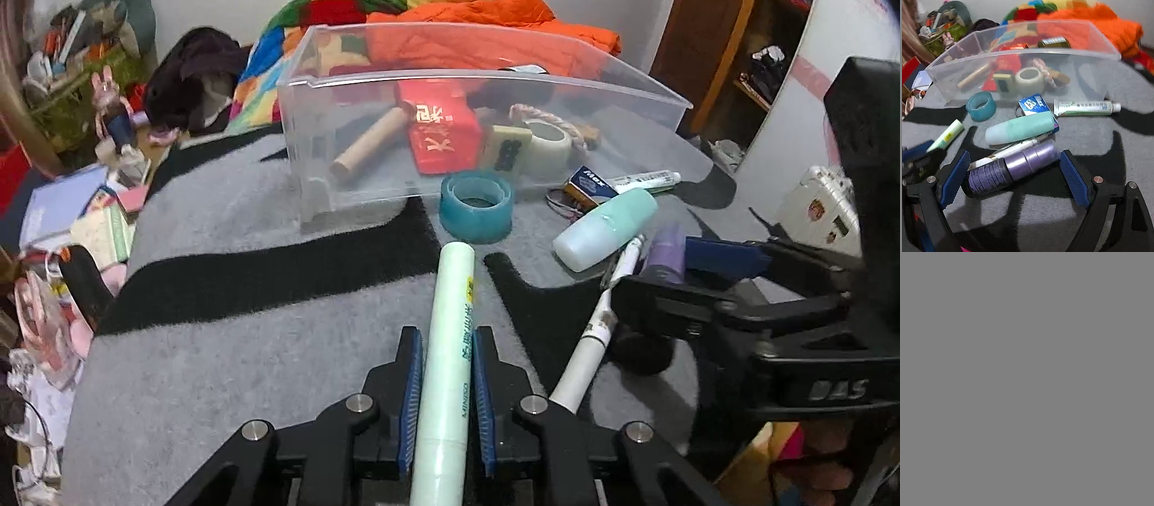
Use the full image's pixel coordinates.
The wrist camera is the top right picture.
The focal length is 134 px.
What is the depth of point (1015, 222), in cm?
8.7
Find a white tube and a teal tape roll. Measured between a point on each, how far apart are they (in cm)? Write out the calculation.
White tube: at (1085, 107), depth ≈ 13.4 cm
Teal tape roll: at (981, 107), depth ≈ 16.4 cm
Offset in the image plane ≈ 12.1 cm
Depth offset = 16.4 − 13.4 = 3.0 cm
Distance = √(offset in the image plane² + depth offset²) = √(12.1² + 3.0²) = 12.5 cm
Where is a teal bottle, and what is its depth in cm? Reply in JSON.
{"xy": [1018, 129], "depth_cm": 12.7}
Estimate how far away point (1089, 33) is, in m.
0.178
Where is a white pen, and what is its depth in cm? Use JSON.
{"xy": [1016, 147], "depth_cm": 12.6}
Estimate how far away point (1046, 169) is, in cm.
11.4
